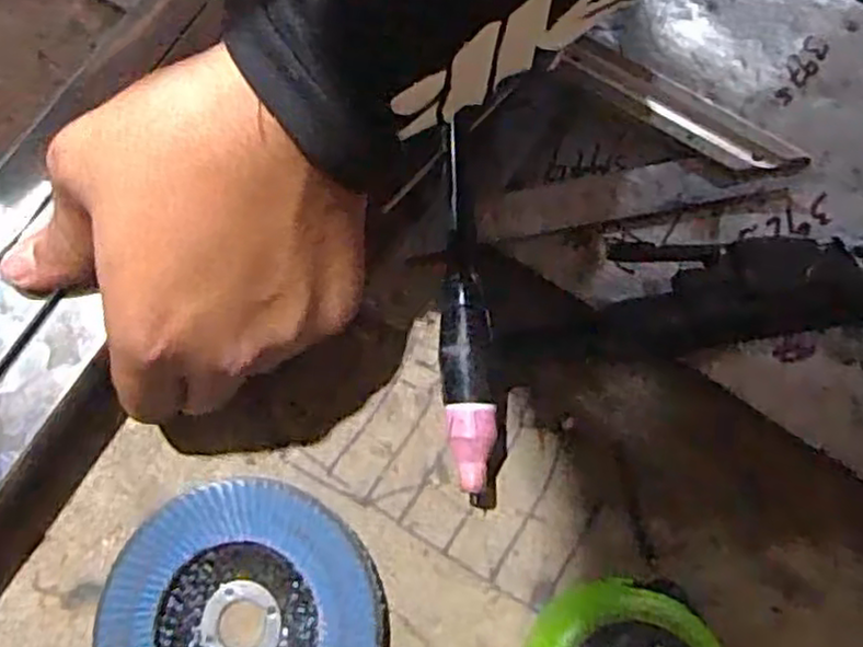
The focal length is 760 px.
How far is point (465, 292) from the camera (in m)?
0.287
